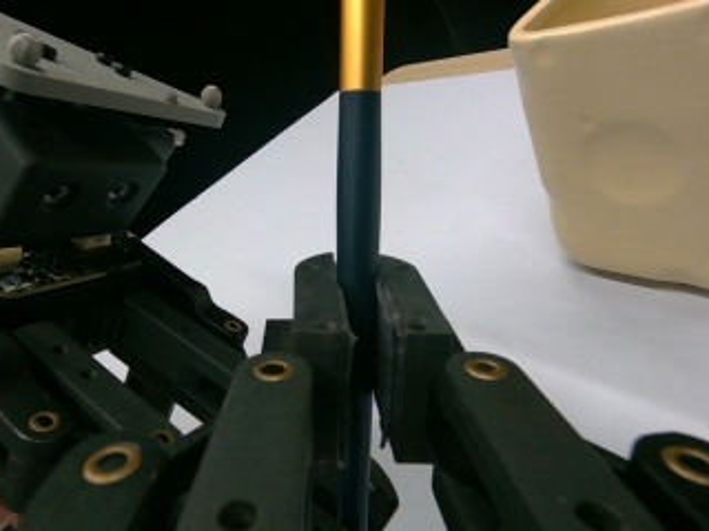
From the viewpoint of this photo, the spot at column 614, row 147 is 0.170 meters away.
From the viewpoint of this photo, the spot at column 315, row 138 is 0.520 meters away.
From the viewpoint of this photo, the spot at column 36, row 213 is 0.100 meters away.
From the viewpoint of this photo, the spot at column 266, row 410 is 0.060 meters away.
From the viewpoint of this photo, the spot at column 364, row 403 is 0.091 meters away.
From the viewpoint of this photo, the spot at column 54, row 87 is 0.085 meters away.
